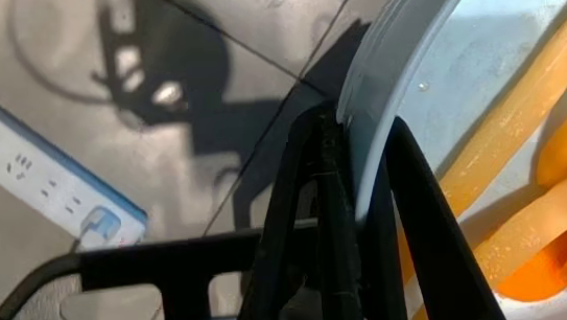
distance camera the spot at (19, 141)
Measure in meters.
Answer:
0.666 m
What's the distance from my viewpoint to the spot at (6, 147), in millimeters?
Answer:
663 mm
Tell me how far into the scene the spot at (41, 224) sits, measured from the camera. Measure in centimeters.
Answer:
71.1 cm
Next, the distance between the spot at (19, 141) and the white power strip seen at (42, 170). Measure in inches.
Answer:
1.4 in
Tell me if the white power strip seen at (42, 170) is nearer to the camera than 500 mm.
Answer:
No
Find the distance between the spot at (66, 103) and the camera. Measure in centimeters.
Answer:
69.1 cm
